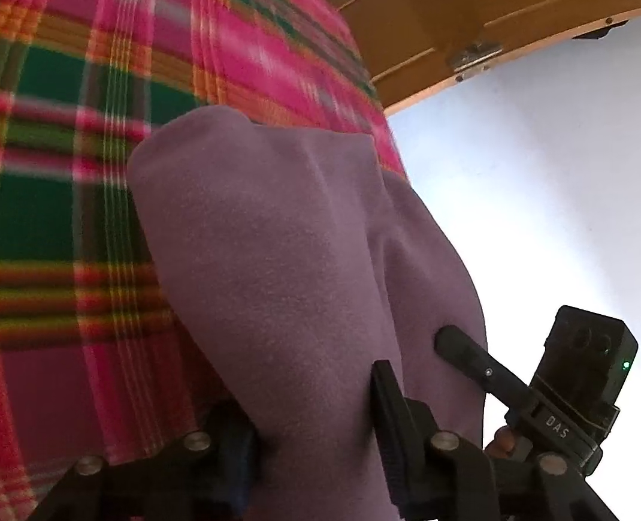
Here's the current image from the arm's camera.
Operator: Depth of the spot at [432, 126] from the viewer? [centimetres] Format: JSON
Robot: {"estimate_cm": 128.0}
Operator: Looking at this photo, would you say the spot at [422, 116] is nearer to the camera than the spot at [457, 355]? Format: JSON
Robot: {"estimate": false}
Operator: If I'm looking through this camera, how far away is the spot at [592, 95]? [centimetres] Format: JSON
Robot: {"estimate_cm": 91.9}
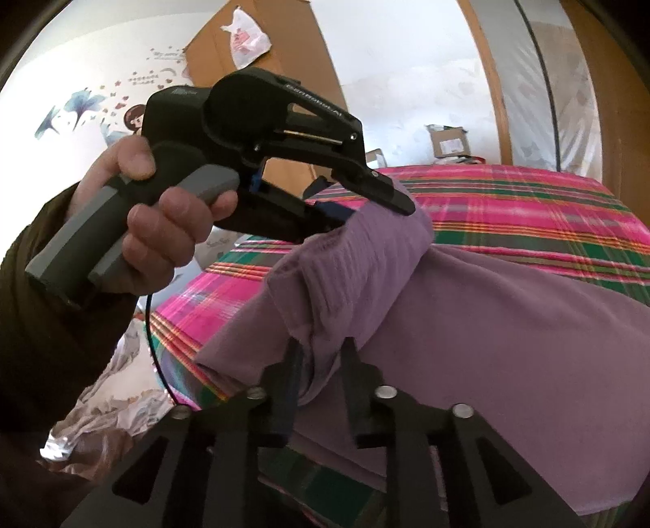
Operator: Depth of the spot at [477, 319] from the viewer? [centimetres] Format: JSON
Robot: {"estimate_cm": 14.3}
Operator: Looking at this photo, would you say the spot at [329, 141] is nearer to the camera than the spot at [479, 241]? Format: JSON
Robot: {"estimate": true}
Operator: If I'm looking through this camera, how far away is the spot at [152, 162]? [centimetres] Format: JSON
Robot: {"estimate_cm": 10.5}
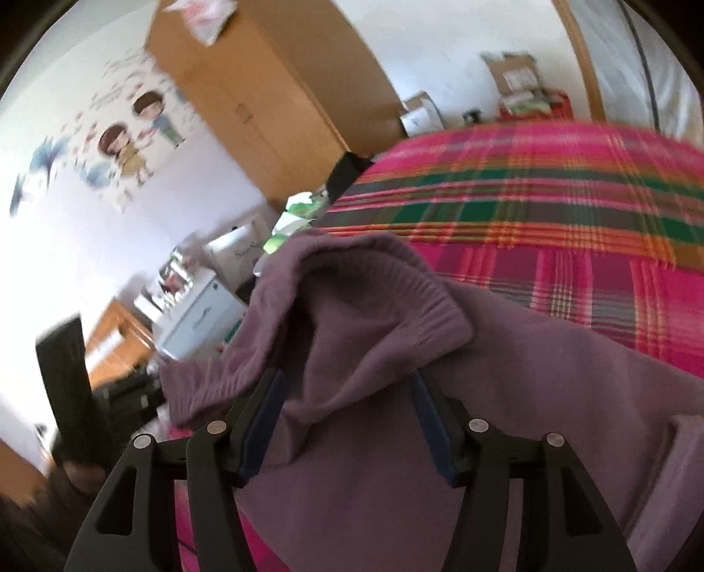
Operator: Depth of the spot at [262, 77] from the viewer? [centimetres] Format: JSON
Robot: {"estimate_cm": 75.7}
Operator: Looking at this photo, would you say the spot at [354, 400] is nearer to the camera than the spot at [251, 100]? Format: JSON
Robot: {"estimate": true}
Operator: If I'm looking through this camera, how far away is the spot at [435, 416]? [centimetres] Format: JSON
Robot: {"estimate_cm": 8.0}
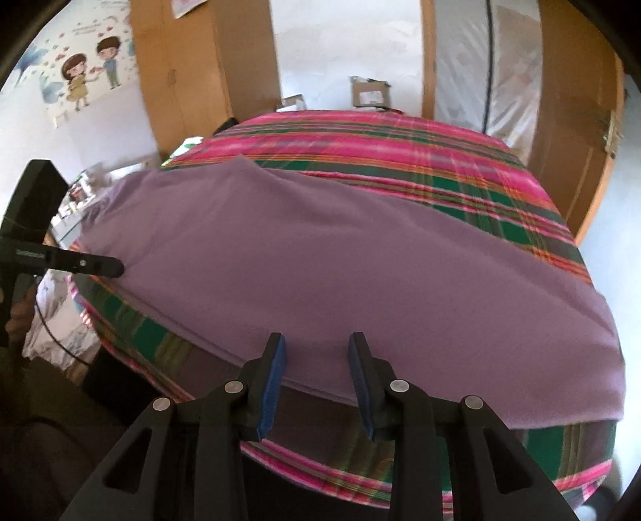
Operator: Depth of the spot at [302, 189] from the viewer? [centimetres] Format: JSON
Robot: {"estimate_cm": 22.5}
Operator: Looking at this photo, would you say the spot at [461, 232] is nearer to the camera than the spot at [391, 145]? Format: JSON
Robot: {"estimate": true}
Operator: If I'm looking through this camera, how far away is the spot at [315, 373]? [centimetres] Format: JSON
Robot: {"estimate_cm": 12.1}
